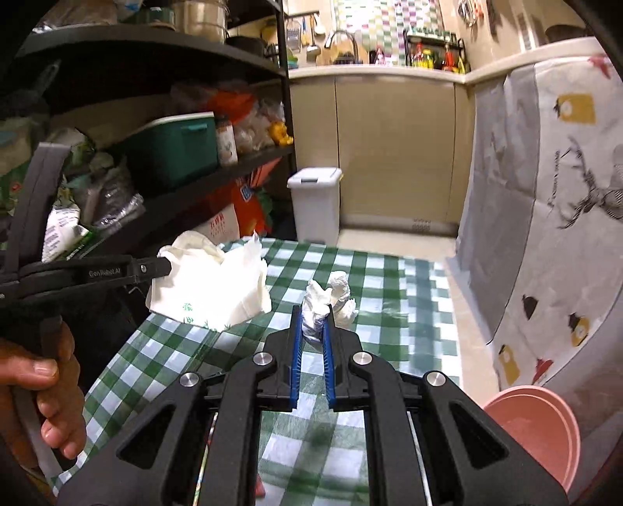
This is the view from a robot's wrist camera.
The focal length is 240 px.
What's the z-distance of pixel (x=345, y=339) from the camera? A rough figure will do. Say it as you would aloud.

nine centimetres

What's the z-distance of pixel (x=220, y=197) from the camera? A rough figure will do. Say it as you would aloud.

seventy-three centimetres

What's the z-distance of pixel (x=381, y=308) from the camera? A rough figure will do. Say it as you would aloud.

thirty-four centimetres

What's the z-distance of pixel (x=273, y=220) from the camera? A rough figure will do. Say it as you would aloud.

one hundred seventeen centimetres

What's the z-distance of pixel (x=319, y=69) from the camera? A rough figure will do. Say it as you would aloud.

eighty-three centimetres

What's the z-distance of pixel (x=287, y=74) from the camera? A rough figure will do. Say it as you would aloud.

eighty-six centimetres

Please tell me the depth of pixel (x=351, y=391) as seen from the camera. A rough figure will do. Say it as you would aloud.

seven centimetres

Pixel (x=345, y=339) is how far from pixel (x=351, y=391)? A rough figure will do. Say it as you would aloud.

three centimetres

